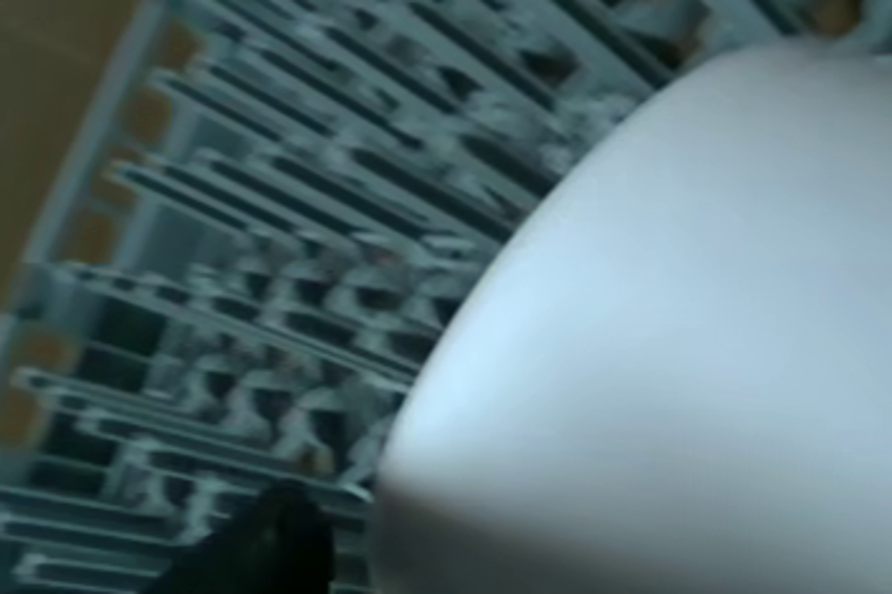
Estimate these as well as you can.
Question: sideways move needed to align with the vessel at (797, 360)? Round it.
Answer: 3 centimetres right

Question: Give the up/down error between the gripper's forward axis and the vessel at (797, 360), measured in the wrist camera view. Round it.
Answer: 3 centimetres up

